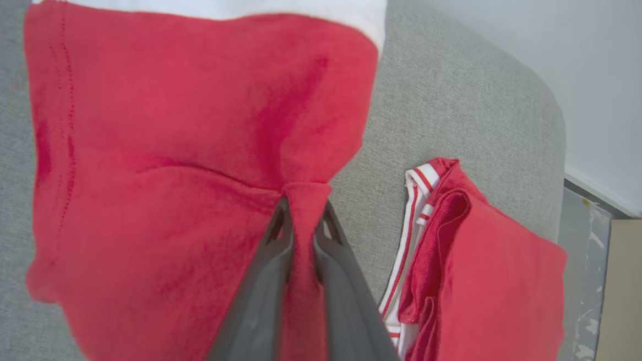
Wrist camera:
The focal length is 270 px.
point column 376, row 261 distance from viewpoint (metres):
0.203
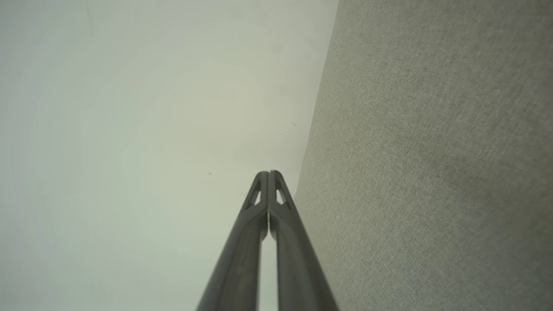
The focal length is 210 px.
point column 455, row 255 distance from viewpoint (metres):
0.140
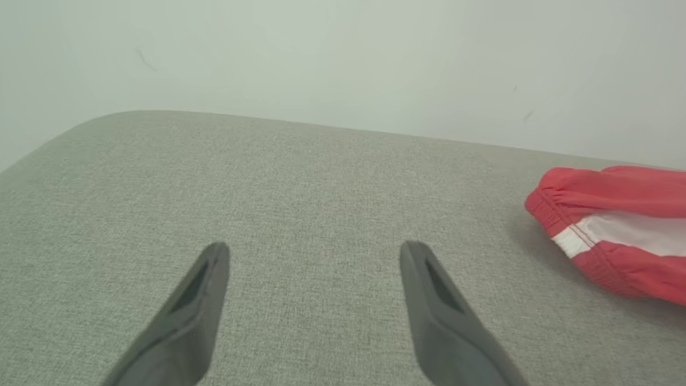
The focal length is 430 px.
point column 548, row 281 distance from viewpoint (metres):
0.275
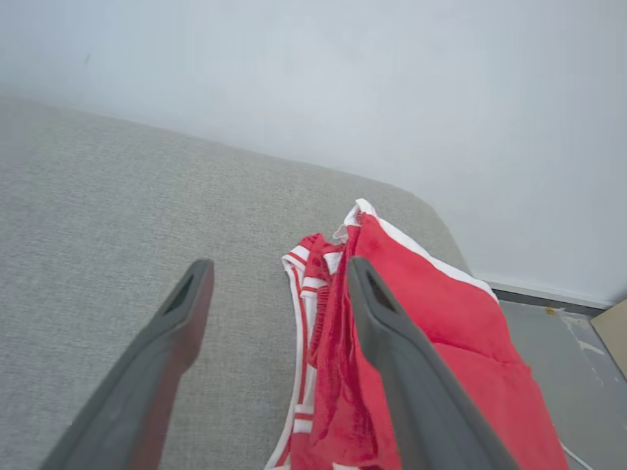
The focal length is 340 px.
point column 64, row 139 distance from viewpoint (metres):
0.299
